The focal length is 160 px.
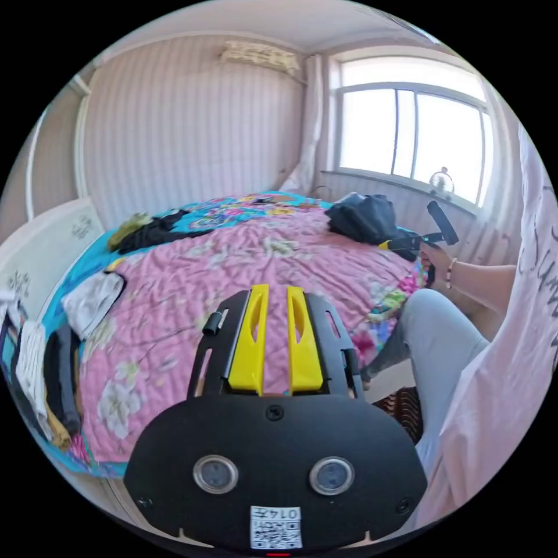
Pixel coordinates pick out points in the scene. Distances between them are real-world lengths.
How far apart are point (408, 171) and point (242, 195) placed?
8.418ft

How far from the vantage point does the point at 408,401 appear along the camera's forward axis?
325mm

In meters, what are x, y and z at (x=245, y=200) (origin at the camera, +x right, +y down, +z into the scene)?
(-0.465, -1.085, 1.928)

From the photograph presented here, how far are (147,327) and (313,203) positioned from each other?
1860 millimetres

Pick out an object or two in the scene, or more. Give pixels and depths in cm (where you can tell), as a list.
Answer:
- black long sleeve (366, 218): 87.9 cm
- pink floral quilt (233, 274): 66.2 cm
- window (412, 136)

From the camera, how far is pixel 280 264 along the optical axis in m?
0.737

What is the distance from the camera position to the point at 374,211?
86.8 centimetres

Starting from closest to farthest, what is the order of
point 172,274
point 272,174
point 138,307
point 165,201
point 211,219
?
point 138,307 → point 172,274 → point 211,219 → point 165,201 → point 272,174

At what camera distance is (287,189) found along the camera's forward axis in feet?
8.387

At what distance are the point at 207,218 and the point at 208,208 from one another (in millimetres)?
467

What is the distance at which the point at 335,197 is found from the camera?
2.531 metres

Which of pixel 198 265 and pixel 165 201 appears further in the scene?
pixel 165 201

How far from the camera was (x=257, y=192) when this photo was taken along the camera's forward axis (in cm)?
258.4

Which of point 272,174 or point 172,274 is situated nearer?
point 172,274

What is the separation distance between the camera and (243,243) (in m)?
0.894

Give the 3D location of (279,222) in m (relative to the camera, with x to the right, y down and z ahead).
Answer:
(-0.012, -0.469, 1.179)

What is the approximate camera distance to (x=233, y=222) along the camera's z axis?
1217mm

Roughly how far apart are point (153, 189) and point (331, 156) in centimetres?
291.3
